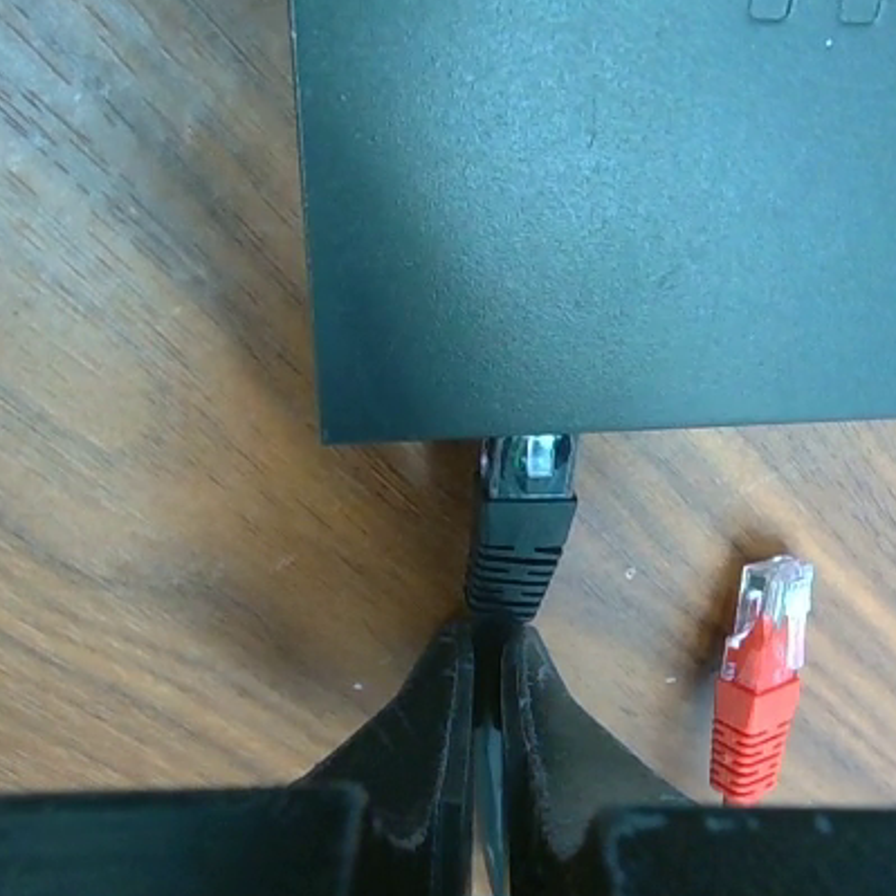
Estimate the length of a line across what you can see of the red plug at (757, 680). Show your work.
Physical size ~ 1.4 cm
Edges: (720, 675), (798, 686)
Apparent size = sqrt((798 - 720)**2 + (686 - 675)**2) = 79 px
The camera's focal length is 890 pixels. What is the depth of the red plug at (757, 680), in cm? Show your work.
Depth = focal length * physical size / apparent size = 890 * 1.4 / 79 = 15.8 cm
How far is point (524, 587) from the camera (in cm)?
13.3
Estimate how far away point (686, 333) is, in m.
0.102
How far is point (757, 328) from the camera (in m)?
0.103
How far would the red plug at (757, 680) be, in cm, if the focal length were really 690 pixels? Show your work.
Depth = focal length * physical size / apparent size = 690 * 1.4 / 79 = 12.2 cm
